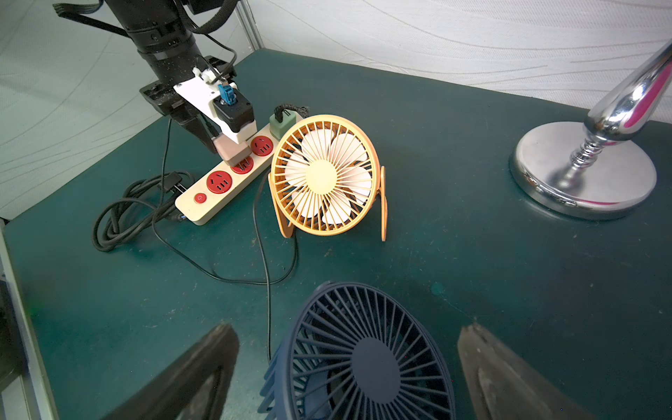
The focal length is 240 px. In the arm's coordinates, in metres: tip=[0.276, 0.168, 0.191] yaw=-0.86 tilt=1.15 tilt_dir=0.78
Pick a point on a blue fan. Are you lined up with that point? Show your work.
Blue fan: pixel (363, 363)
Going straight down, the gripper lands at: (359, 368)
Offset right in the picture ≈ 0.003 m
Offset up in the picture ≈ 0.003 m
Picture right, in the arm's axes = (cos(yaw), sin(yaw)) = (cos(-0.86), sin(-0.86)) = (0.652, -0.758)
Picture up, in the arm's axes = (-sin(yaw), cos(yaw)) = (0.758, 0.652)
Move = offset right × picture right + offset up × picture up = 0.003 × (0.652, -0.758) + 0.003 × (0.758, 0.652) = (0.004, 0.000) m
Goal = tip + move = (0.276, 0.168) + (0.004, 0.000) = (0.280, 0.168) m
Distance to move = √(0.004² + 0.000²) = 0.004 m
Lined up (within 0.02 m)? 0.004 < 0.02, so yes
